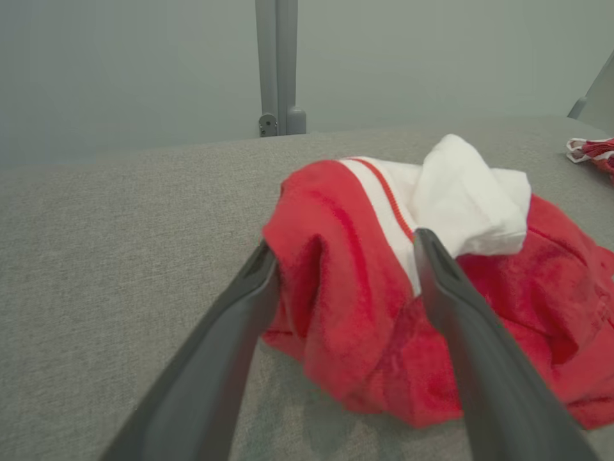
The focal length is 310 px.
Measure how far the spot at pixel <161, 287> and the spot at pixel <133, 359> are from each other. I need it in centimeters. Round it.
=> They're about 4 cm apart.
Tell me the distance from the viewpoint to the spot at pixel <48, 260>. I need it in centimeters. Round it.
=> About 20 cm from the camera.
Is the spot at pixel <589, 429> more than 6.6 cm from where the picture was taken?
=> yes
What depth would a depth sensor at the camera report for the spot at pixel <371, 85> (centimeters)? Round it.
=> About 62 cm.
